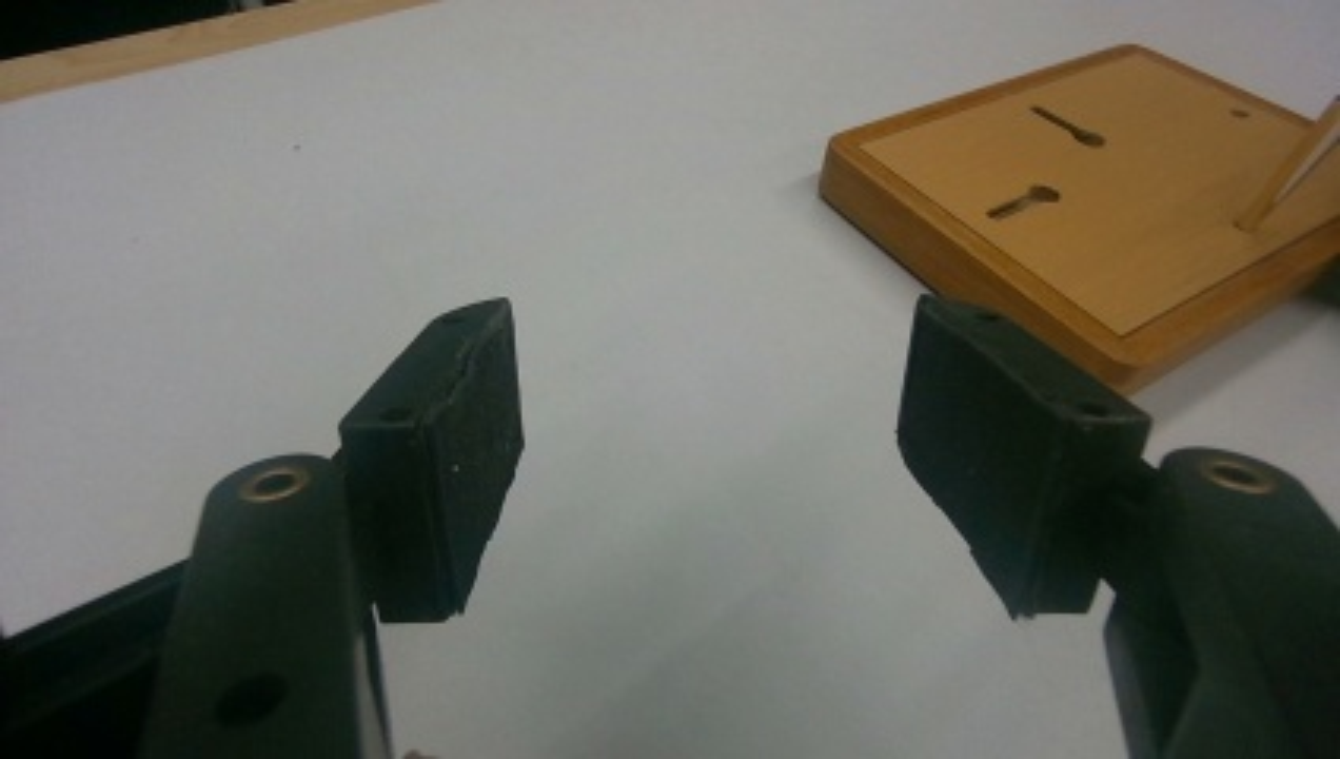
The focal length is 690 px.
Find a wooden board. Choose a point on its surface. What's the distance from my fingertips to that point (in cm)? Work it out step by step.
Where the fingertips would meet: pixel (700, 350), depth: about 10.8 cm
Wooden board: pixel (1123, 270), depth: about 19.8 cm
Forward = object depth - fingertip depth = 19.8 - 10.8 = 9.0 cm
Right of the fingertips: about 12.7 cm
Down from the fingertips: about -2.7 cm
Distance = sqrt(forward^2 + right^2 + down^2) = sqrt(9.0^2 + 12.7^2 + (-2.7)^2) = 15.8 cm
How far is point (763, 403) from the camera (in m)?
0.186
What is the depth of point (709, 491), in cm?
16.7
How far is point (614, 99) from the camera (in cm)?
29.3
